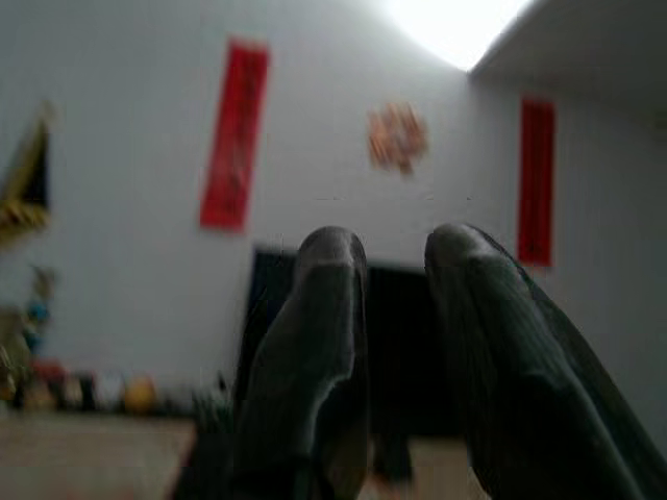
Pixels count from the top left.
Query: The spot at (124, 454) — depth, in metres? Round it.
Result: Roughly 0.90 metres.
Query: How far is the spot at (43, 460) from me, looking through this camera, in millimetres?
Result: Roughly 869 millimetres.
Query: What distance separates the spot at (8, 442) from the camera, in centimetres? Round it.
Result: Roughly 89 centimetres.
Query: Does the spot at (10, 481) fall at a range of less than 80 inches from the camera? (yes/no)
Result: Yes.
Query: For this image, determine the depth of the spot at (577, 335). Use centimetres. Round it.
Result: Roughly 6 centimetres.
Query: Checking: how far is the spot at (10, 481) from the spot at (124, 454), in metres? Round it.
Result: Roughly 0.20 metres.
